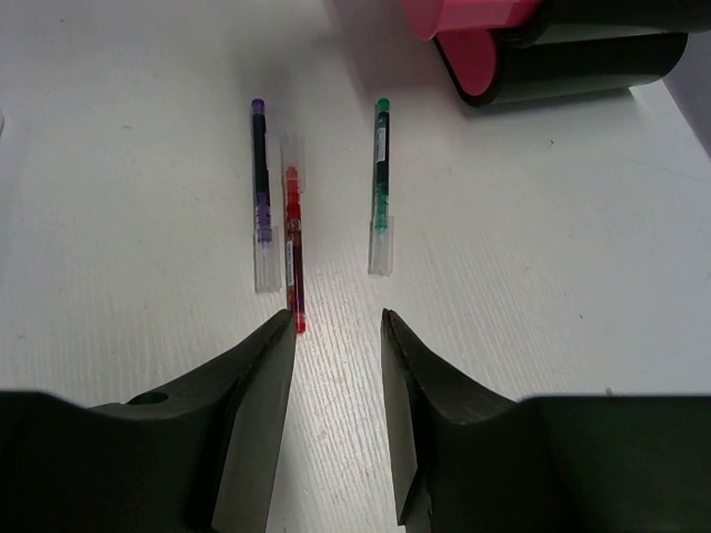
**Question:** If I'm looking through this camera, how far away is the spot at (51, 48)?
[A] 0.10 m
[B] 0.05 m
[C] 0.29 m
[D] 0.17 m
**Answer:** [C]

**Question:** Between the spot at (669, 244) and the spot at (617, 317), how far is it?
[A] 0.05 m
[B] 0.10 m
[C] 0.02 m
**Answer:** [B]

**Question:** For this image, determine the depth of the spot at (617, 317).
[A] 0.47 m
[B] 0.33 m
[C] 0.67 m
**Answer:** [B]

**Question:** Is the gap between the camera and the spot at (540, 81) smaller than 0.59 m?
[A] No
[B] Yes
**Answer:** [B]

